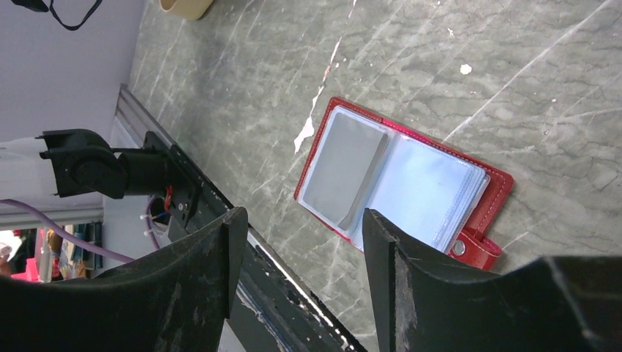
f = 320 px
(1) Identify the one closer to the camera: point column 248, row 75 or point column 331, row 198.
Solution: Point column 331, row 198
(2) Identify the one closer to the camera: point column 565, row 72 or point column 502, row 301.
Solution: Point column 502, row 301
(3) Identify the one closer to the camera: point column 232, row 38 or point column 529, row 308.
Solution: Point column 529, row 308
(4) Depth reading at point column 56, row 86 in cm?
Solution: 58.6 centimetres
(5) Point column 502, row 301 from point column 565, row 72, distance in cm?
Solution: 18.9 centimetres
